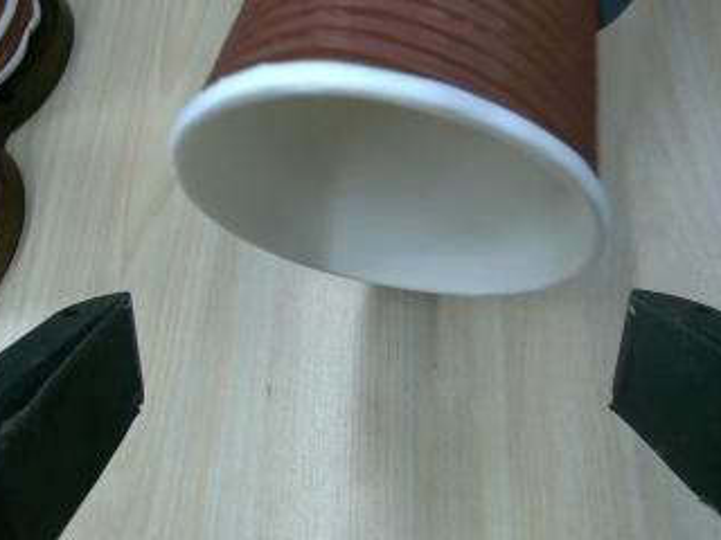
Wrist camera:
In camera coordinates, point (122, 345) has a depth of 77 mm.
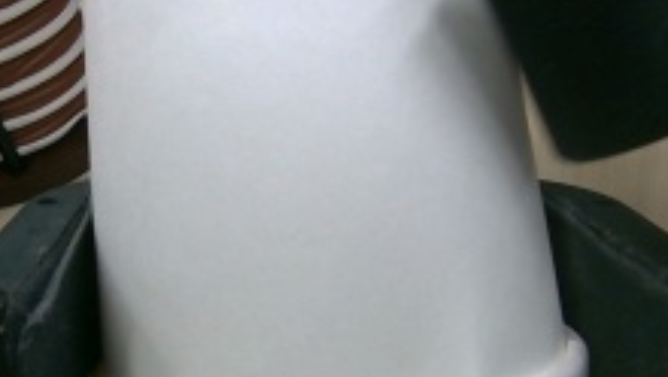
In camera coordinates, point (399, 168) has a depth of 67 mm.
